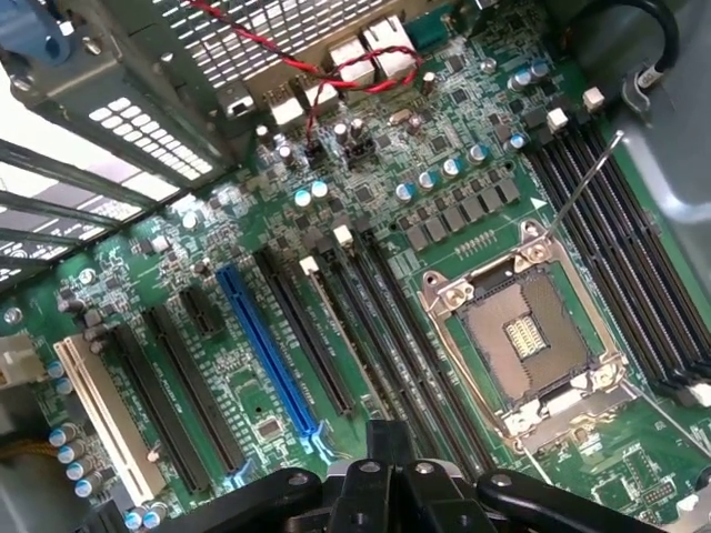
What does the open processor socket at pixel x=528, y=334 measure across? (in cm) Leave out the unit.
7.7
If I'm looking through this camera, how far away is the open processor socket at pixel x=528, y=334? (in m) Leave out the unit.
0.219
